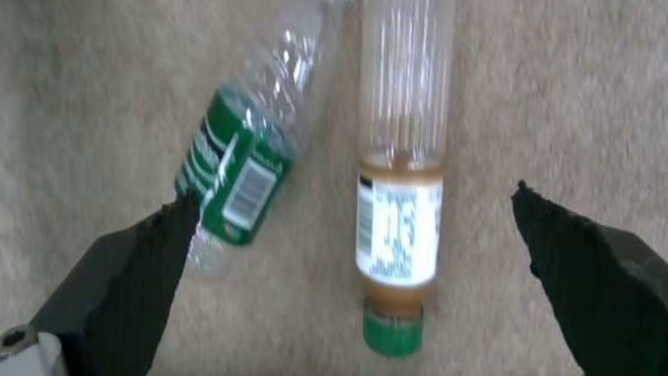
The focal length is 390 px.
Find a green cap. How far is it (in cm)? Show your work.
Pixel: (394, 336)
Edges: (363, 327), (421, 338)
Span in the image = √((421 − 363)² + (338 − 327)²) = 59 px
Real span ≈ 3.7 cm
Depth = focal length × real span / span in the image = 390 × 3.7 / 59 = 24.5 cm
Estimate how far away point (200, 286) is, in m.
0.311
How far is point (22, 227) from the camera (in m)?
0.325
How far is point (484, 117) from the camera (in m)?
0.258
